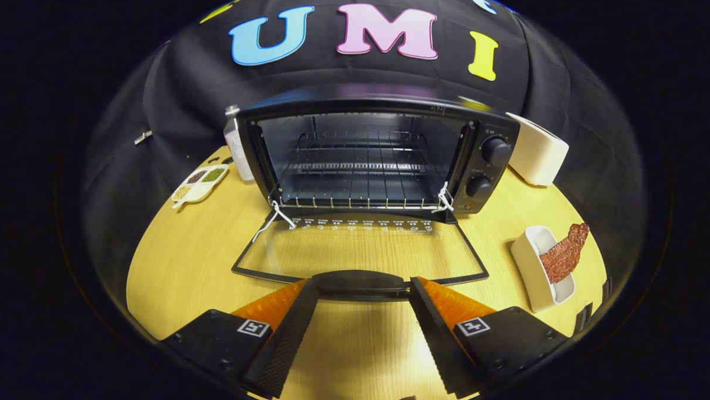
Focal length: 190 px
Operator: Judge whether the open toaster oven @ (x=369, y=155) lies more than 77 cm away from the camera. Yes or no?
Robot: No
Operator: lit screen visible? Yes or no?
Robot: No
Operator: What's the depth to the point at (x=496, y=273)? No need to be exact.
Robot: About 18 cm
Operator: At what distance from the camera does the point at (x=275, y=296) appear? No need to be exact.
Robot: About 11 cm
